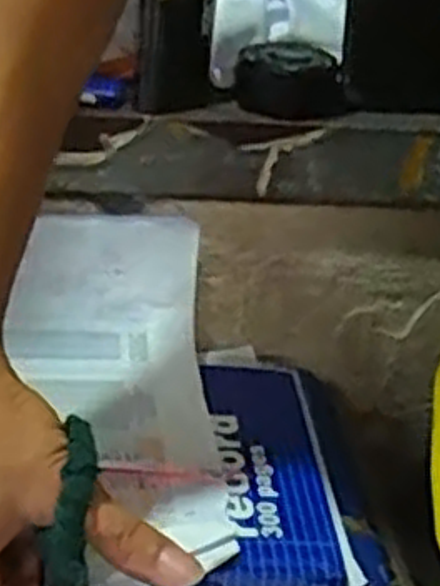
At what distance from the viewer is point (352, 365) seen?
66.3 centimetres

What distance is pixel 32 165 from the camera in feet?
1.28

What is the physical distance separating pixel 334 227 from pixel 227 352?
0.10m

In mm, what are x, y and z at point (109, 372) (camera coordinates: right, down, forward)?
(-66, 47, 587)

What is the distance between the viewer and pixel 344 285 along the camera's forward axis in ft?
2.11

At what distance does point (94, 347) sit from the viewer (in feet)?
1.97

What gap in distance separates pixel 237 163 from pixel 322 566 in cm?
23.9

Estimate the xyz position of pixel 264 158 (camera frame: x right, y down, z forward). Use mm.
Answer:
(24, -75, 590)

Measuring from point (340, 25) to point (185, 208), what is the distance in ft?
0.44

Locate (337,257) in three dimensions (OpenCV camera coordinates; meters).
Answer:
(0.071, -0.020, 0.630)

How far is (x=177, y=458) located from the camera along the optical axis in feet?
1.75

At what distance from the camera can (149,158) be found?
22.99 inches

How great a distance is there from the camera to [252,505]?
500mm

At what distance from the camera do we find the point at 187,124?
0.58 m

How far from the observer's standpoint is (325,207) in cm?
61.4
